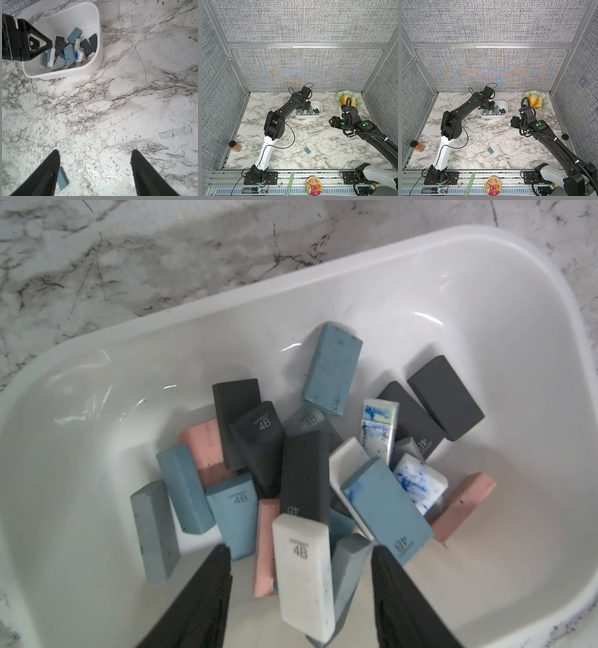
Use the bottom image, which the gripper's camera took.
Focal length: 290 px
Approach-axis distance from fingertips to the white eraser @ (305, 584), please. Roughly 0.3 inches ahead of the tips.
